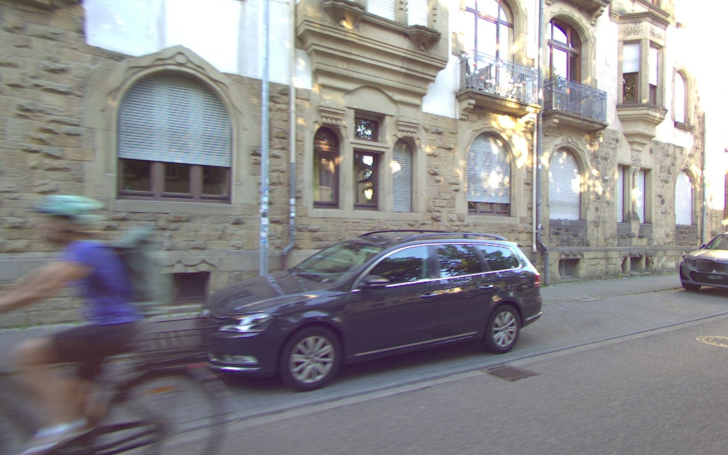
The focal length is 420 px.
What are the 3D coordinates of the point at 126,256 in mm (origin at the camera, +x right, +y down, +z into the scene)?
(-1250, 148, 2195)

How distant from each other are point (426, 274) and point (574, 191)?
10.0 metres

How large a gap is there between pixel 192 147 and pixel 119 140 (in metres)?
1.08

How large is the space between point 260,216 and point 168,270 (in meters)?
5.00

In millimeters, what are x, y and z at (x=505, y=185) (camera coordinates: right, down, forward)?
(3869, -1098, 11308)

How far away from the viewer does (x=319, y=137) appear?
8.99 meters

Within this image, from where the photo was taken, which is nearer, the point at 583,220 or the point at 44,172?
the point at 44,172

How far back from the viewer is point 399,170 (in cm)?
954

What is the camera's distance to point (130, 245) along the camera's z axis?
223cm

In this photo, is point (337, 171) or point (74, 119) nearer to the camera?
point (74, 119)

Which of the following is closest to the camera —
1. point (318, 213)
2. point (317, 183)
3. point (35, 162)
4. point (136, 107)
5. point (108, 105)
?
point (35, 162)

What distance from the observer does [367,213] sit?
877cm

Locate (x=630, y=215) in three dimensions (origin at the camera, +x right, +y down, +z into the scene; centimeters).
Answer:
(915, -40, 1425)

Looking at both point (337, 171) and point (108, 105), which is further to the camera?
point (337, 171)

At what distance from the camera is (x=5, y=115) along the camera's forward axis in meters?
5.76

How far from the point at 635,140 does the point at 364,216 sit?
1106 centimetres

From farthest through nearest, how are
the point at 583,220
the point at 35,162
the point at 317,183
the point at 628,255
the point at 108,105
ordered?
the point at 628,255 → the point at 583,220 → the point at 317,183 → the point at 108,105 → the point at 35,162

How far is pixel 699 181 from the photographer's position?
16.7m

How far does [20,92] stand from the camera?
5.85 meters

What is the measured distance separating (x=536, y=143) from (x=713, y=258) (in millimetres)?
5092

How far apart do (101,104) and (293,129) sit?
311 cm

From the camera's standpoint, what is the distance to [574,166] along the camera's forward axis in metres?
13.0

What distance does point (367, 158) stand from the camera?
37.6ft
